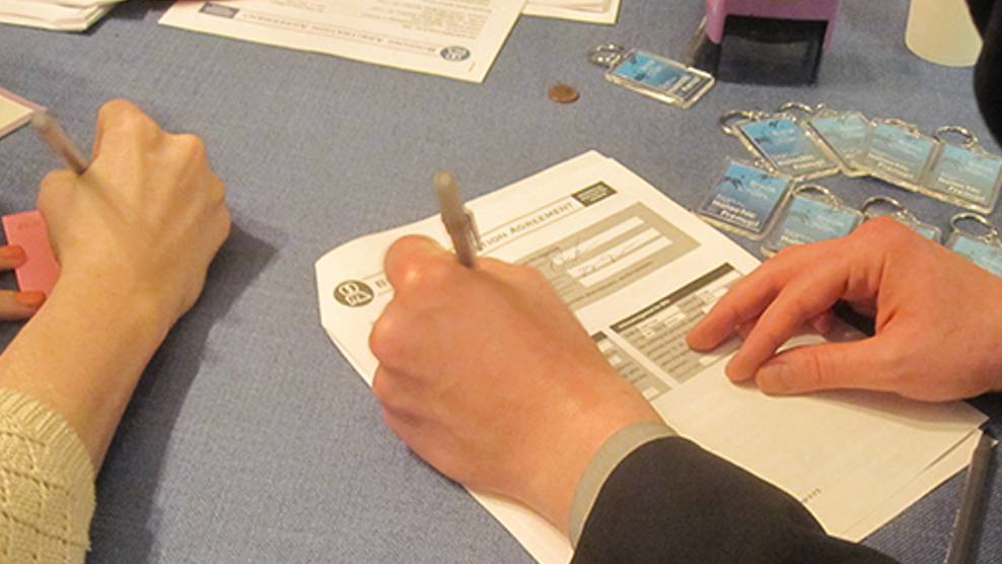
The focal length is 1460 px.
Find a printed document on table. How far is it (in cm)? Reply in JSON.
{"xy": [641, 338], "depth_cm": 77.4}
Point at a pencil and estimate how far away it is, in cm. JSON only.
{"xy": [967, 516], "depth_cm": 70.2}
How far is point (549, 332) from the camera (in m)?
0.716
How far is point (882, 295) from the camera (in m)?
0.753
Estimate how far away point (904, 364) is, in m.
0.726
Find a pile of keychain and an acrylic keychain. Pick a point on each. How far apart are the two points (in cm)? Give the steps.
Pile of keychain: at (857, 151), depth ≈ 90.7 cm
Acrylic keychain: at (781, 140), depth ≈ 91.4 cm
Difference across the image ≈ 4.7 cm
Depth difference = 91.4 − 90.7 = 0.7 cm
Straight-line distance = √(difference across the image² + depth difference²) = √(4.7² + 0.7²) = 4.8 cm
